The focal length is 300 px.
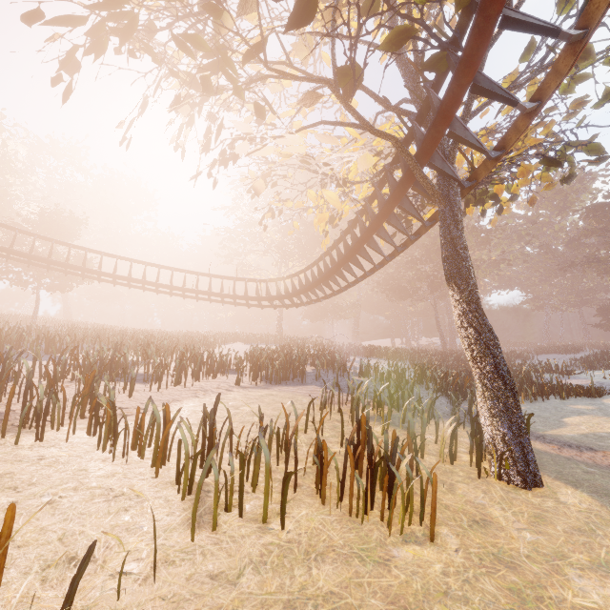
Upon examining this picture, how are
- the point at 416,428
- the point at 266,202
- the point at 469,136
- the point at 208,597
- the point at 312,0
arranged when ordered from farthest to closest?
the point at 266,202, the point at 416,428, the point at 469,136, the point at 312,0, the point at 208,597

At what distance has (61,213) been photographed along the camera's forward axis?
28953mm

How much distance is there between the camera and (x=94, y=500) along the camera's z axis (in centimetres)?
408

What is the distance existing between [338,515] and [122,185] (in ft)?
301

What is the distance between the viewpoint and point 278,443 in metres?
5.56

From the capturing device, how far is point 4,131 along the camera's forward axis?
3372cm

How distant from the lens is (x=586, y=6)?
425cm

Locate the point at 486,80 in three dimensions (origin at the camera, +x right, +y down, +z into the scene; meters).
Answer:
(3.22, -3.98, 5.41)

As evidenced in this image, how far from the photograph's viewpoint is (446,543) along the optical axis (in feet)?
12.7

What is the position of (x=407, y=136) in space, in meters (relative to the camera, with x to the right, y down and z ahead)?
(2.77, -4.55, 8.25)

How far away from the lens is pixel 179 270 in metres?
22.1

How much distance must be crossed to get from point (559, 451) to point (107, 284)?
62573 mm

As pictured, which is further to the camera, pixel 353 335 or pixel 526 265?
pixel 526 265

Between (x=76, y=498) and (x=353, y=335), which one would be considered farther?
(x=353, y=335)

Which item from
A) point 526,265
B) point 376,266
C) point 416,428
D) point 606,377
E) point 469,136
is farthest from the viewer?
point 526,265

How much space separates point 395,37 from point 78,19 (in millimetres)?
5449

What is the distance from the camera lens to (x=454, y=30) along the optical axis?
5473 millimetres

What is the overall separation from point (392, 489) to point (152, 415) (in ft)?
14.0

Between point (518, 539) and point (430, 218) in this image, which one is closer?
point (518, 539)

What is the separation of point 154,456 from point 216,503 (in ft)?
6.47

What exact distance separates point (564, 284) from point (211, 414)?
7944 cm

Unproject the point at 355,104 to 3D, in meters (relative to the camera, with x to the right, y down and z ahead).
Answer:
(1.48, -5.81, 8.83)

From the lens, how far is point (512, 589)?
3.23m
